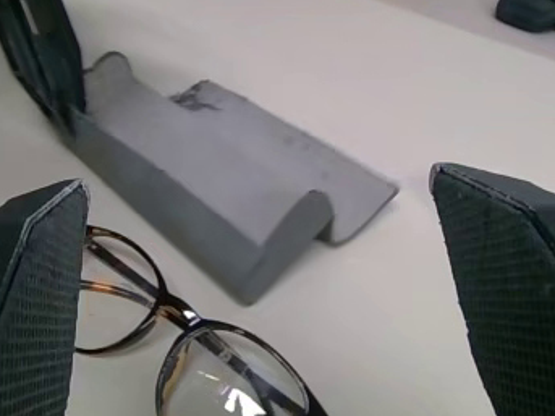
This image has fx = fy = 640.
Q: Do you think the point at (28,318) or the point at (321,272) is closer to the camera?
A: the point at (28,318)
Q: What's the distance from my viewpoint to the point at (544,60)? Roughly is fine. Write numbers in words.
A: five hundred sixty-five millimetres
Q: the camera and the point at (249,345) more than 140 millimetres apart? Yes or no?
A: yes
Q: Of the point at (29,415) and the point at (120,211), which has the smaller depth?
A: the point at (29,415)
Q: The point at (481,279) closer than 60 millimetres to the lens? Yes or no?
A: no
